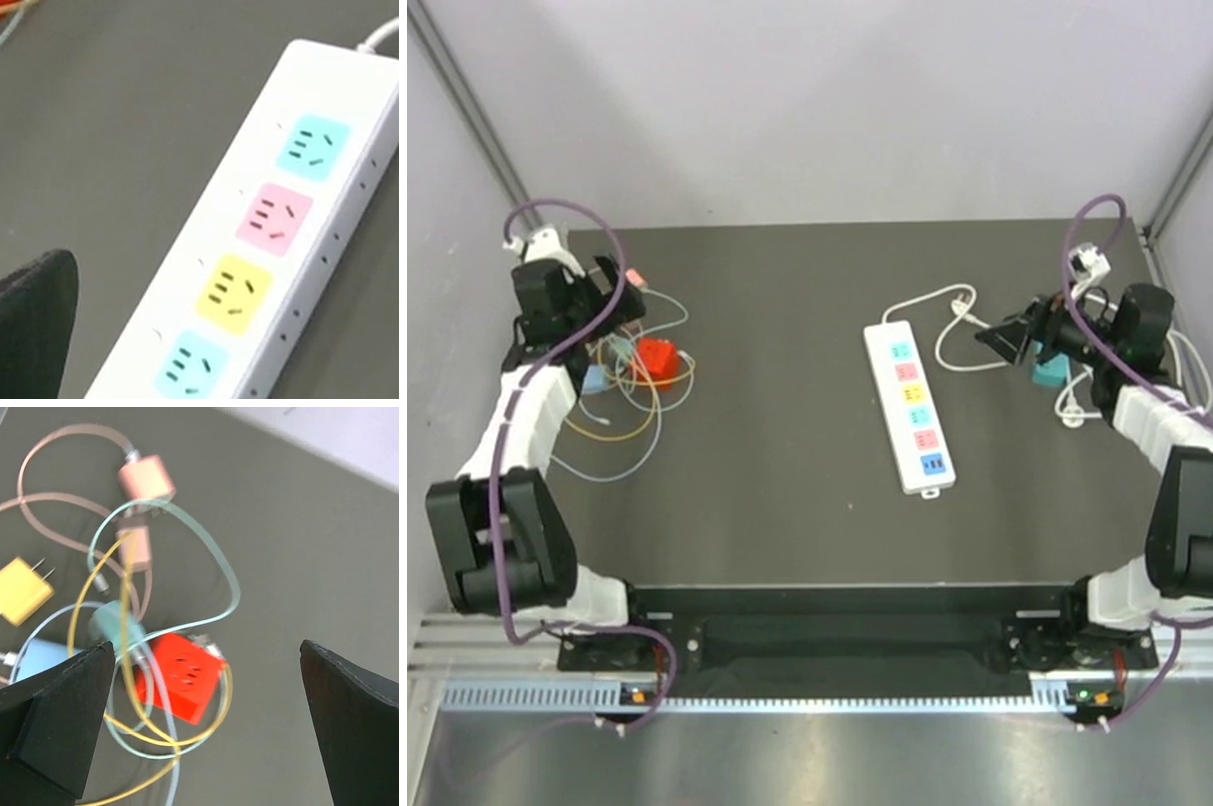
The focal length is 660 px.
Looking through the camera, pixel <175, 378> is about 12.6 in away.
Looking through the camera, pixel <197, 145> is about 16.4 in away.
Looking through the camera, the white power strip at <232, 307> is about 12.5 in away.
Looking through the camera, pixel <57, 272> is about 5.5 in away.
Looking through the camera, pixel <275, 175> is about 13.3 in away.
